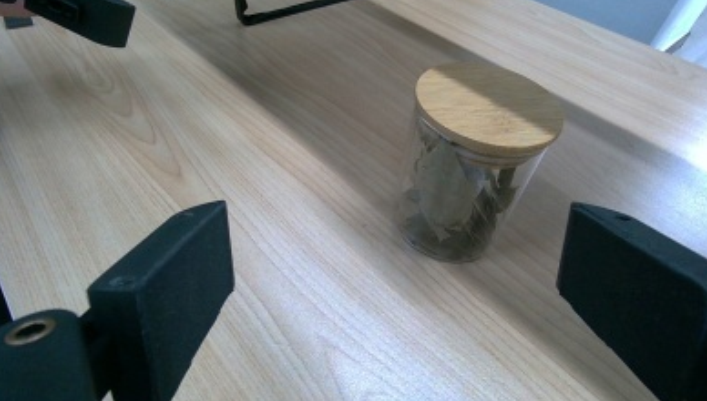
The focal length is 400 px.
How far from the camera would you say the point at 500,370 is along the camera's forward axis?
0.594ft

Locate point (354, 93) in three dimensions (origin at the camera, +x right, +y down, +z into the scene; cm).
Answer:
(0.1, -8.8, 32.7)

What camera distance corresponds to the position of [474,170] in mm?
171

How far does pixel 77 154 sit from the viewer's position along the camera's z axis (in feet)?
0.845

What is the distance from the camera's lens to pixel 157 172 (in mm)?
251

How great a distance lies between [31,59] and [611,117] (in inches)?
19.26

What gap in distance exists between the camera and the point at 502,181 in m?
0.177

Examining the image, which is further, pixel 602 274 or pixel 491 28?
pixel 491 28

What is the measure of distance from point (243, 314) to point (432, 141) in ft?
0.395

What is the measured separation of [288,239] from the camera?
0.223m

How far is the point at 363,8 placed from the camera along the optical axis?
44.8 centimetres

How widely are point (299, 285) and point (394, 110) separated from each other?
0.564 feet

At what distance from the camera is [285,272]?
20.9 centimetres

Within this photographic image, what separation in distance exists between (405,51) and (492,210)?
9.55 inches

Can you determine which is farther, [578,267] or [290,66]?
[290,66]

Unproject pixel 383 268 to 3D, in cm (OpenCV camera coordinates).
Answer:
(1.6, 3.7, 21.4)

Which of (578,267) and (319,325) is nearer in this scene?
(578,267)

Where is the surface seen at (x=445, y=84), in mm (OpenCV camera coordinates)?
(43, -54, 185)

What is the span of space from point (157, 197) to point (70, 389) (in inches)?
8.15

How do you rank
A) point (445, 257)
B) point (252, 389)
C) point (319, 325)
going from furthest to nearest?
1. point (445, 257)
2. point (319, 325)
3. point (252, 389)

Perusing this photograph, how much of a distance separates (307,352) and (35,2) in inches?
7.72

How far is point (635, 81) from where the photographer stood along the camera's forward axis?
0.377 metres

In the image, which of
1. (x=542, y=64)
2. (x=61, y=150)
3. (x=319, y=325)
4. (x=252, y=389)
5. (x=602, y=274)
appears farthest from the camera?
(x=542, y=64)
